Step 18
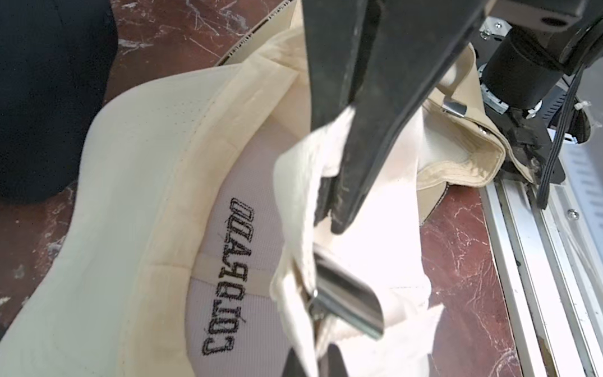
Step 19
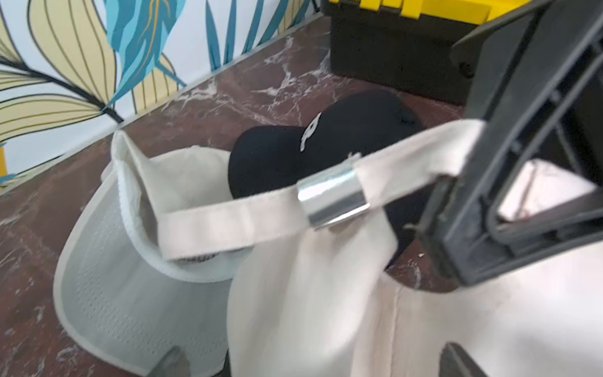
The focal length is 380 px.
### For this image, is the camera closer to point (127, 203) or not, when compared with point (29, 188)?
Yep.

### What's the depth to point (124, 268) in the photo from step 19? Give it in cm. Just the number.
34.7

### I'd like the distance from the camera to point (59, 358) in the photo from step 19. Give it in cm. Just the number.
35.7

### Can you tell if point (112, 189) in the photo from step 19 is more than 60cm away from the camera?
Nope.

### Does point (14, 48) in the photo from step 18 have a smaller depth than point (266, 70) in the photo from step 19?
Yep.

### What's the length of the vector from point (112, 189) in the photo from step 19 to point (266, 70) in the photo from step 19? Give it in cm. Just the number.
33.3

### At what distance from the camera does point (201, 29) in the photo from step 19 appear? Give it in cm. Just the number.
58.6

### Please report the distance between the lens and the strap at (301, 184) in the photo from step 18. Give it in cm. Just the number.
8.6

